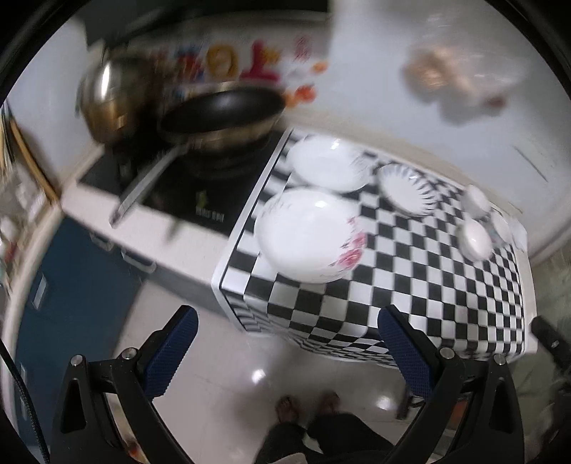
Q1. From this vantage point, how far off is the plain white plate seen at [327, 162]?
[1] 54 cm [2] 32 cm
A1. [1] 54 cm

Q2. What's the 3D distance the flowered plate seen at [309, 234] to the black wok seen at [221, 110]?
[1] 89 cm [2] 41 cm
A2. [2] 41 cm

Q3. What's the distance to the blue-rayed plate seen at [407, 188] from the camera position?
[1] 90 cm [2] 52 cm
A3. [2] 52 cm

